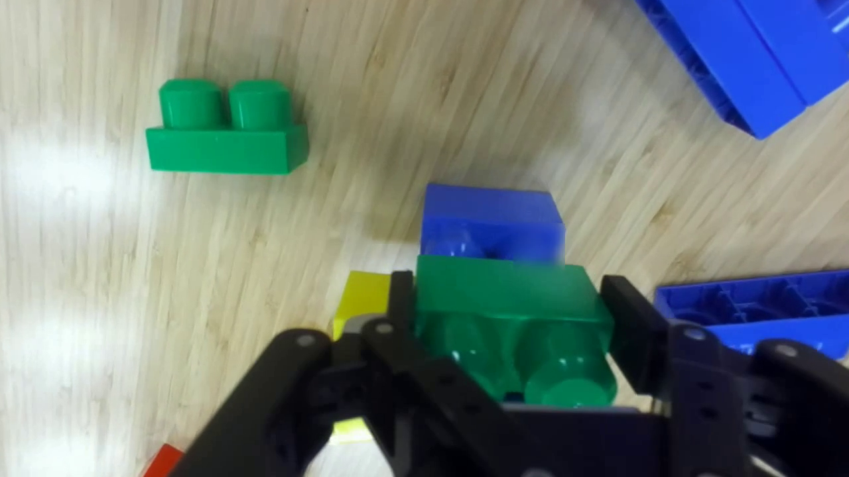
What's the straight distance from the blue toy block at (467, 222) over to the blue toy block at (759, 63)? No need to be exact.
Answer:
I get 12 centimeters.
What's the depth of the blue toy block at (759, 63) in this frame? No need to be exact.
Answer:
About 18 centimeters.
